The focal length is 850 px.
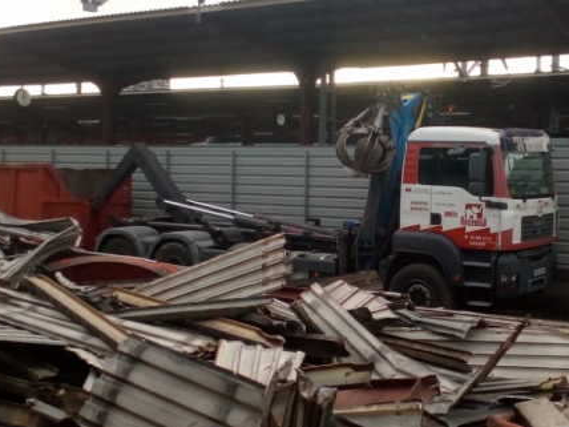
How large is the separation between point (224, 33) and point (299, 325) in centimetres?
1645

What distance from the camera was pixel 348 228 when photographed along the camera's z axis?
1303 cm

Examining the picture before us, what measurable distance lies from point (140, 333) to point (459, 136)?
6.80 m

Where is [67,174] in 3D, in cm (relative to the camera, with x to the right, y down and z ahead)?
(-414, -74, 1649)

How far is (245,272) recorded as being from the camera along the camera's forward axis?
7051 mm

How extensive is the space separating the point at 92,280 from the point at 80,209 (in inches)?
282

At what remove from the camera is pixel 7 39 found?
24.7 meters

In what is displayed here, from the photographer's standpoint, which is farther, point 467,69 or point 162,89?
point 162,89

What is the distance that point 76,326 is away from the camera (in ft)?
19.9

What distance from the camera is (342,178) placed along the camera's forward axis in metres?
16.1

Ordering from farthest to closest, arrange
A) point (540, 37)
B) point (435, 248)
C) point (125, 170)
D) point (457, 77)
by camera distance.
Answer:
point (457, 77) > point (540, 37) > point (125, 170) > point (435, 248)

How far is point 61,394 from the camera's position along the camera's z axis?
17.8 feet

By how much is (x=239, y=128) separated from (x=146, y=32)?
20849 millimetres

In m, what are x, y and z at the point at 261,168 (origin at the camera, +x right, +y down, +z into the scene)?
(-0.47, -0.92, 17.32)

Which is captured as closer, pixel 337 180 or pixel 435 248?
pixel 435 248

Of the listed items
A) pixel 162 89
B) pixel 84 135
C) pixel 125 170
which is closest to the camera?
pixel 125 170

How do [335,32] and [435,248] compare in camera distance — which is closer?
[435,248]

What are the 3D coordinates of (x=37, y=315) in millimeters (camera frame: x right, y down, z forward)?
(-1770, 737, 6232)

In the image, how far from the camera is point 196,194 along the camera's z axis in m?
18.6

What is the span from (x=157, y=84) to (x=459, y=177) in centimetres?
4684

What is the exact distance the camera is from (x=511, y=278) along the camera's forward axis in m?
11.4

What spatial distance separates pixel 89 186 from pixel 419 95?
7.32 meters

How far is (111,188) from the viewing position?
16.3 metres
